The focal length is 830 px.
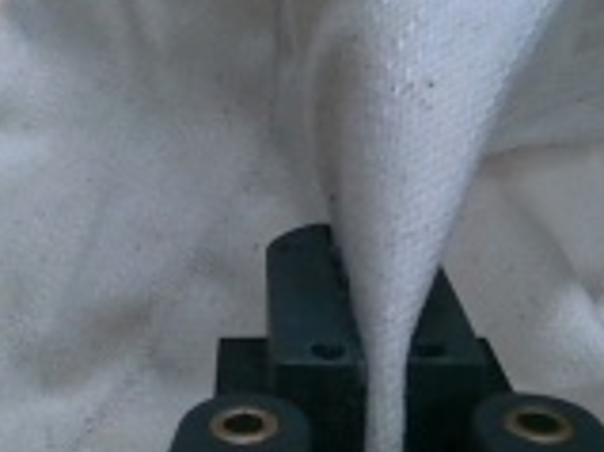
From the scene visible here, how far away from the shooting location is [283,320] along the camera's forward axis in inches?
3.51

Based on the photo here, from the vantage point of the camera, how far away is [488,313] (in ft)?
0.56

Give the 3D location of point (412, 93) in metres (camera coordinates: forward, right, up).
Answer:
(0.095, 0.012, 0.015)

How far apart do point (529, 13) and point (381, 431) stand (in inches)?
2.11

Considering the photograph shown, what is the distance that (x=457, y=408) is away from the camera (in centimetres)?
8.2

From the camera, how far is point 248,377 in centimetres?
9.1

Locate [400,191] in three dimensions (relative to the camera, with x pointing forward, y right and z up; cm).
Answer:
(9.2, 1.1, 0.4)

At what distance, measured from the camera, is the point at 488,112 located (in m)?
0.10

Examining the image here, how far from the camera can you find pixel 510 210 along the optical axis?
172 mm

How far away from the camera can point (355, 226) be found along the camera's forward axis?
9.4 centimetres

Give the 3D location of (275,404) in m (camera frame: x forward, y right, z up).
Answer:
(0.075, -0.003, -0.016)

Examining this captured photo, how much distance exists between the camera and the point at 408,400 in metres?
0.08

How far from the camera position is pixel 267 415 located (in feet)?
0.24
